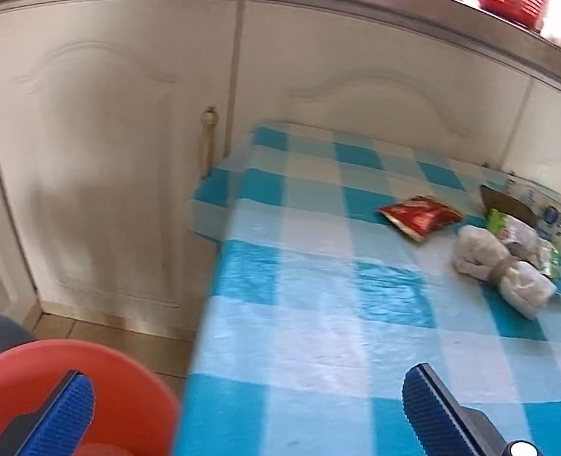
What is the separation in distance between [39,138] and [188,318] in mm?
455

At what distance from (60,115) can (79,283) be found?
37.3 centimetres

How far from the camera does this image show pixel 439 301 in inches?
10.38

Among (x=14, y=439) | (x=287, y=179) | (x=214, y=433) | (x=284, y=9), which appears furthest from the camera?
(x=284, y=9)

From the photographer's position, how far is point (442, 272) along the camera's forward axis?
0.29 metres

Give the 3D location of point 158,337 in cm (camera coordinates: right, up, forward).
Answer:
(-27.7, -24.7, 81.9)

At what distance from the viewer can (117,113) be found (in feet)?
1.64

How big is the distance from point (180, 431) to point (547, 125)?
1.994 ft

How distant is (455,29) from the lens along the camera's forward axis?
39.5 centimetres

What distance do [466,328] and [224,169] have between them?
38.1 centimetres

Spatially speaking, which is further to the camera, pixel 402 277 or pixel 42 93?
pixel 42 93

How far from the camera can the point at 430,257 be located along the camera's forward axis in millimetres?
306

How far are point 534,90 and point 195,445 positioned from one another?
583 millimetres

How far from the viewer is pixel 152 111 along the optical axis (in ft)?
1.64

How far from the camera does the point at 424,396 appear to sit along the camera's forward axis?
95mm

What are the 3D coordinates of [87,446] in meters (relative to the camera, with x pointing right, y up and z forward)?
(-0.212, -0.240, 0.337)

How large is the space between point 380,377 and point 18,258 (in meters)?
0.76

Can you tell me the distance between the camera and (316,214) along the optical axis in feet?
1.07

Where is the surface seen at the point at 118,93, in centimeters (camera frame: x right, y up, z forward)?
(-22.1, 19.3, 48.1)

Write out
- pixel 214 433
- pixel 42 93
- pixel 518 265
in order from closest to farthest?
pixel 214 433
pixel 518 265
pixel 42 93

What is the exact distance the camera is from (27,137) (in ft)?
1.70

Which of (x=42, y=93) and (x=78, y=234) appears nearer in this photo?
(x=42, y=93)

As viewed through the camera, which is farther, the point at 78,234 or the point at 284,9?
the point at 78,234
